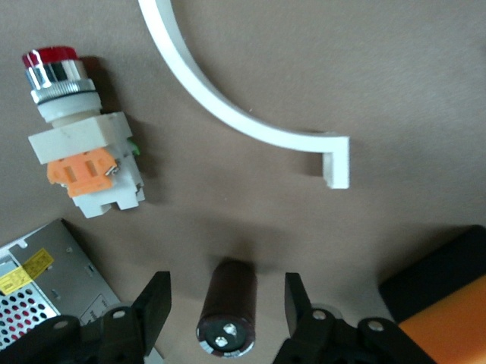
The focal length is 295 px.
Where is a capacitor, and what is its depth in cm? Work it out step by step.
Pixel: (229, 310)
Opposite edges: (203, 306), (255, 308)
Span in pixels = √((255 - 203)² + (308 - 306)²) = 52 px
Physical span ≈ 2.7 cm
Depth = focal length × physical span / span in pixels = 295 × 2.7 / 52 = 15.3 cm
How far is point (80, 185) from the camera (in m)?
0.141
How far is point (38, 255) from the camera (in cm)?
15.7
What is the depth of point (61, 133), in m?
0.133
